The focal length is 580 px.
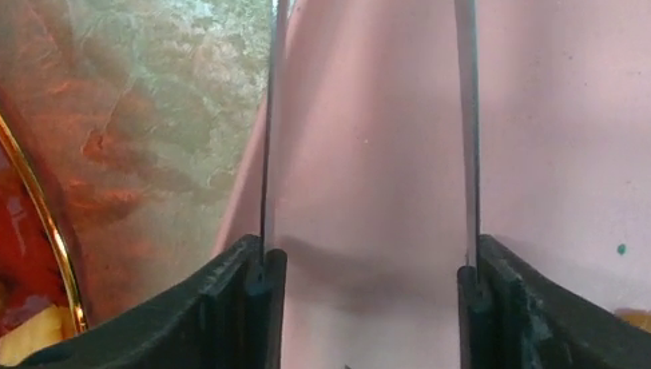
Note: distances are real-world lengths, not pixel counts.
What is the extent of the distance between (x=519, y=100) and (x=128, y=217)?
0.112m

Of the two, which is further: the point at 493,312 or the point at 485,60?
the point at 485,60

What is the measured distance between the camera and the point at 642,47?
132mm

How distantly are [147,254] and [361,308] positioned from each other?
0.063 meters

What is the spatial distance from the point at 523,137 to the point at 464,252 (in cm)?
3.4

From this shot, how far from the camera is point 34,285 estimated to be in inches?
6.98

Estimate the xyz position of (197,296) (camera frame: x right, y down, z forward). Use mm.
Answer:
(-22, 19, 102)

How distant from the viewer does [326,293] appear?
6.41 inches

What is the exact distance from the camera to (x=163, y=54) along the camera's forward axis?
15.6 cm

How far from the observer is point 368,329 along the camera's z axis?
0.535 ft

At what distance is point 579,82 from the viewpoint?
136mm

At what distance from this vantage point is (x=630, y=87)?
13.4 cm

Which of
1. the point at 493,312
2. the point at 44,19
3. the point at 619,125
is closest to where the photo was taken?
the point at 493,312

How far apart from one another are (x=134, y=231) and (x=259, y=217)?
0.038 meters

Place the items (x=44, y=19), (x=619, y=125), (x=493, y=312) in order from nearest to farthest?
(x=493, y=312), (x=619, y=125), (x=44, y=19)

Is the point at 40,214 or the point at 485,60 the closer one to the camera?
the point at 485,60

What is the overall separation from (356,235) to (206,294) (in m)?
0.062

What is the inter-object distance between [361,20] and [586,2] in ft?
0.176

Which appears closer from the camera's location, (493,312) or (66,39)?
(493,312)

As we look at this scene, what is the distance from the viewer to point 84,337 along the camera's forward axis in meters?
0.086

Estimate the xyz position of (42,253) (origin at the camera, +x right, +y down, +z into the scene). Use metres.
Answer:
(-0.082, 0.020, 0.174)

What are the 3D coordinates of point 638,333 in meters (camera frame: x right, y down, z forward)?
(0.046, 0.022, 0.081)

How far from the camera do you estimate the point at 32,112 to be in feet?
0.550
